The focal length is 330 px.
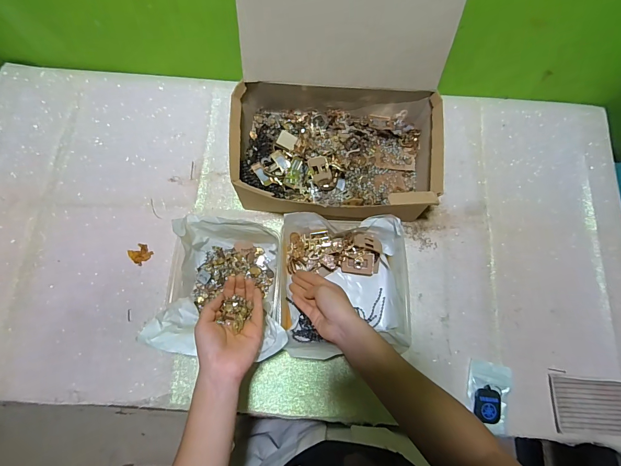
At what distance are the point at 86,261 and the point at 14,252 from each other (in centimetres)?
12.8

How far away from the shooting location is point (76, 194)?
1.947 feet

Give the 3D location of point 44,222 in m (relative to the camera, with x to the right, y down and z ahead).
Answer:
(-0.471, -0.018, 0.580)

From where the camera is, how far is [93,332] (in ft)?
1.746

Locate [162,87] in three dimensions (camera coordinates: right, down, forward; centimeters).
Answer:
(-29.3, -28.9, 65.2)

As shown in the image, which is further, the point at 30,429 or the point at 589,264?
the point at 30,429

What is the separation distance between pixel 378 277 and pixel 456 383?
0.201m

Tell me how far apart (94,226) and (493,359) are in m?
0.709

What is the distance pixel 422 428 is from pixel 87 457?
1263mm

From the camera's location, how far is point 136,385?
0.513 metres

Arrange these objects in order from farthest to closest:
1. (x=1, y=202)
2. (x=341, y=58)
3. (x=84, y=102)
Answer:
(x=84, y=102)
(x=1, y=202)
(x=341, y=58)

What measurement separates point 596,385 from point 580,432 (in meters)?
0.075

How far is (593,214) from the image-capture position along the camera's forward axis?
1.902 feet

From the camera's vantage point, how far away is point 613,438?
19.23 inches

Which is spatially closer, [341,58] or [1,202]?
[341,58]

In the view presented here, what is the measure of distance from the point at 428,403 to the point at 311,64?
1.631 feet

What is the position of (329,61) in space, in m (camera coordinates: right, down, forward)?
(0.029, -0.269, 0.514)

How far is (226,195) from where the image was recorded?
60.2cm

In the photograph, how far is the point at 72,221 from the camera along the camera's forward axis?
22.90 inches

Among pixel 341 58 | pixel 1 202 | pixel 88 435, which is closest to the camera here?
pixel 341 58

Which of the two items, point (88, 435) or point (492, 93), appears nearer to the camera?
point (492, 93)

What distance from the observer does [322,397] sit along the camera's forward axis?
1.683 ft

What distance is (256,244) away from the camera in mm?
565
